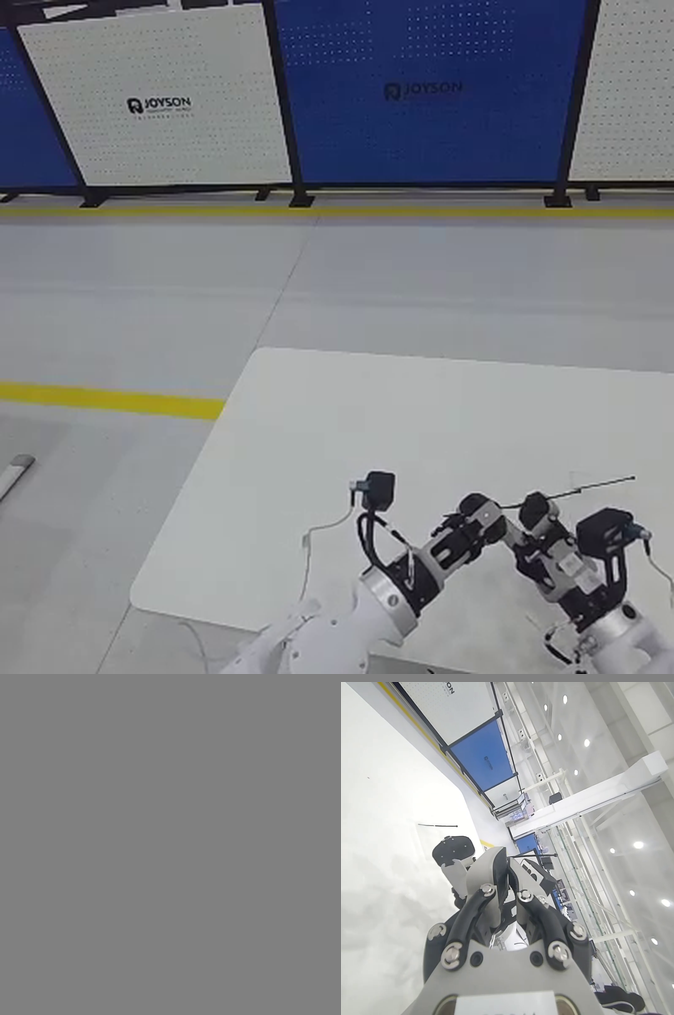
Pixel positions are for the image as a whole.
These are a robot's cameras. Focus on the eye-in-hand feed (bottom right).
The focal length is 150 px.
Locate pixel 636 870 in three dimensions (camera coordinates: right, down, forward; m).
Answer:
(3.252, 0.558, 3.579)

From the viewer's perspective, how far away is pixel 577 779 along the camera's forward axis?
4.476 m

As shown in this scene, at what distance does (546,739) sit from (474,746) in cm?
422.9

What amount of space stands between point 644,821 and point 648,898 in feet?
6.313

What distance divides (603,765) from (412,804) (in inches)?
175.27

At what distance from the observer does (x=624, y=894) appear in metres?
4.150

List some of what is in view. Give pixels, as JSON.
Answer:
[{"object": "thin black zip tie", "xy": [534, 855]}]

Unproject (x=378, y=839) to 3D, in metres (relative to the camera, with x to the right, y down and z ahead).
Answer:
(-0.210, -0.015, 0.228)

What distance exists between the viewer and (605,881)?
445.1cm

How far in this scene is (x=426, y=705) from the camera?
1488 millimetres

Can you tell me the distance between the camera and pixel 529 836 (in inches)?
166.32

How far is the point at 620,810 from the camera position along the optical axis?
11.767 ft

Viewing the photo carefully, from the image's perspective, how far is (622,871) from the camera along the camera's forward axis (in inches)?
158.30

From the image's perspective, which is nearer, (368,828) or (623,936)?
(368,828)

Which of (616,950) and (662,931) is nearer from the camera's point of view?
(662,931)

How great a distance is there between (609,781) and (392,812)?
376.2cm

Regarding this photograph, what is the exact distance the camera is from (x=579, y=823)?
15.598ft

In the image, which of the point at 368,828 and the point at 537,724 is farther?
the point at 537,724
